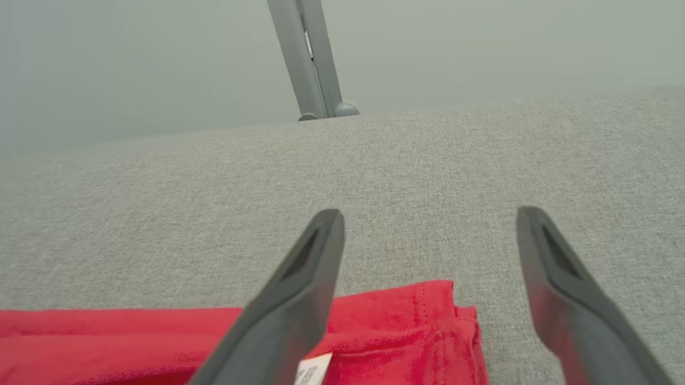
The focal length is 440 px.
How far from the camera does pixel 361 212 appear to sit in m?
0.263

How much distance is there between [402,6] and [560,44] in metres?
0.237

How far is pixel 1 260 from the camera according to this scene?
29.9cm

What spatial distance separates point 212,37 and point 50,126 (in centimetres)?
34.3

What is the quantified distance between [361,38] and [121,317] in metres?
0.530

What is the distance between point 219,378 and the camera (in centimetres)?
6.6

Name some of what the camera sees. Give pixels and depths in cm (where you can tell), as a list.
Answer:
- care label (314, 375)
- garment (397, 366): 15.9 cm

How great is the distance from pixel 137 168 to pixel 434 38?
1.442 ft

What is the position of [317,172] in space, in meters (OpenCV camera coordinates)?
(-0.016, -0.014, 0.314)

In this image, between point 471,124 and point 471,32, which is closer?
point 471,124

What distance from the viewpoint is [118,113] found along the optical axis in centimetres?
76.9

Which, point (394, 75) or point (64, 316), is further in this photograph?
point (394, 75)

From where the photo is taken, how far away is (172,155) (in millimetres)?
387

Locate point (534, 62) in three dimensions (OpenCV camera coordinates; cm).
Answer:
(28.7, -19.6, 62.1)

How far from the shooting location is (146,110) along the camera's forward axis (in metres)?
0.760

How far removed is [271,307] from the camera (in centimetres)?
7.8

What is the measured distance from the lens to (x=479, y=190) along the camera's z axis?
0.260 metres

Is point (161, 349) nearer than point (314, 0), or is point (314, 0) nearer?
point (161, 349)
